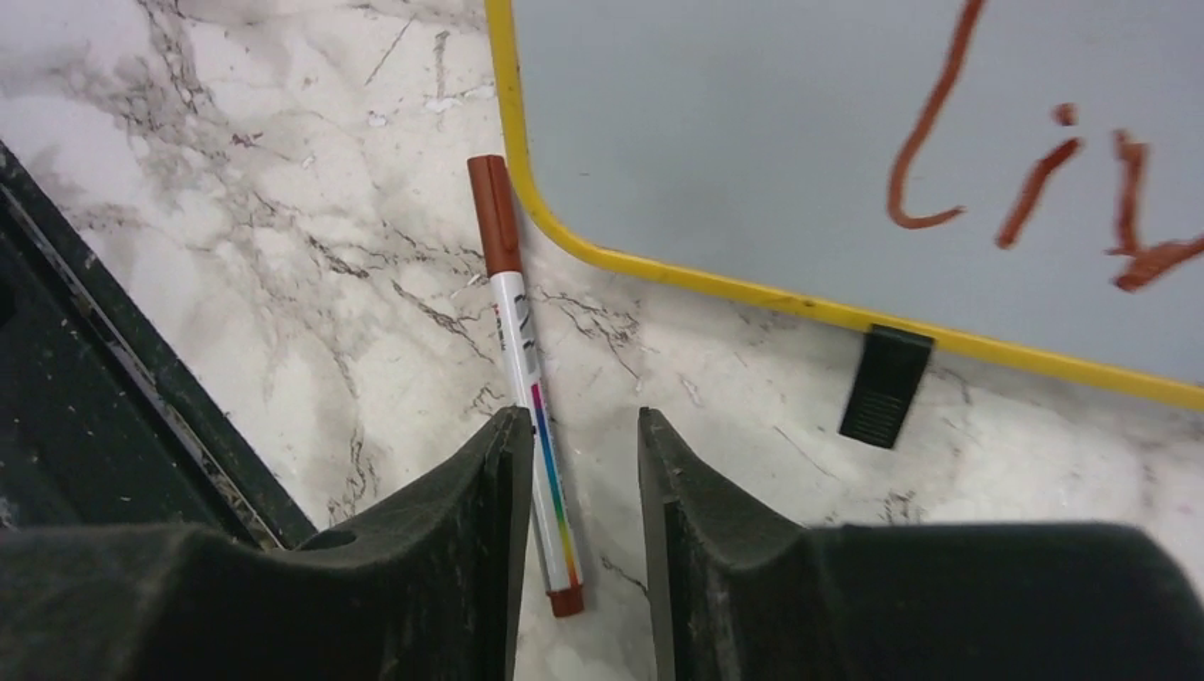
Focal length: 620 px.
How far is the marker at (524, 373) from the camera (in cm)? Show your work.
Real size: about 13.8 cm
Endpoints: (485, 156), (569, 614)
Size in pixels = sqrt((569 - 485)^2 + (614 - 156)^2) = 466 px
Distance = focal length * real size / size in pixels = 620 * 13.8 / 466 = 18.4 cm
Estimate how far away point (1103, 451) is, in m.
0.15
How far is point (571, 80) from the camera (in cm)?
13.0
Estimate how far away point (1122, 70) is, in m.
0.09
